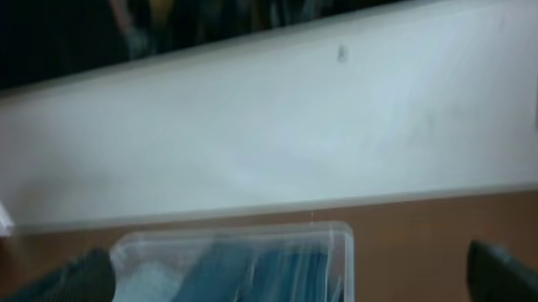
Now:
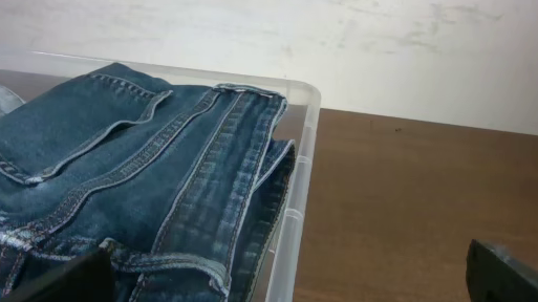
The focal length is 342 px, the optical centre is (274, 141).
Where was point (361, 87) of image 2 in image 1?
[388, 179]
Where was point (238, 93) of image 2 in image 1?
[300, 255]
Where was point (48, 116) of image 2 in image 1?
[197, 299]
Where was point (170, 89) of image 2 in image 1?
[257, 256]
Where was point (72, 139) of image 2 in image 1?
out of view
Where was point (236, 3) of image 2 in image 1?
[276, 143]
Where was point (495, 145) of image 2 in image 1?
[513, 205]
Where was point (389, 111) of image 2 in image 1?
[417, 192]
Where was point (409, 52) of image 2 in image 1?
[418, 147]
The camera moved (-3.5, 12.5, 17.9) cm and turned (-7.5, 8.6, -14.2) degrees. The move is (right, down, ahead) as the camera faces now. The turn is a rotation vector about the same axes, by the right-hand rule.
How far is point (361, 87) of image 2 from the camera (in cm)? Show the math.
Match in image 1: (388, 179)
Lens distortion: small
With the camera's turn undone = (388, 179) rotated by (7.5, -8.6, 14.2) degrees = (326, 153)
Disparity in y = 153 - 87 = 66 px
Pixels from centre = 153 - 141 = 12 px
Depth = (focal length · move down - pixels from centre · move ahead) / disparity = (342 · 12.5 - 12 · 17.9) / 66 = (4275 - 214.8) / 66 = 4060.2 / 66 = 61.5 cm
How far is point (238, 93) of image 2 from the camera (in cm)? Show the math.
Match in image 1: (300, 255)
Lens distortion: small
With the camera's turn undone = (300, 255) rotated by (7.5, -8.6, 14.2) degrees = (226, 204)
Disparity in y = 204 - 93 = 111 px
Pixels from centre = 204 - 141 = 63 px
Depth = (focal length · move down - pixels from centre · move ahead) / disparity = (342 · 12.5 - 63 · 17.9) / 111 = (4275 - 1127.7) / 111 = 3147.3 / 111 = 28.4 cm
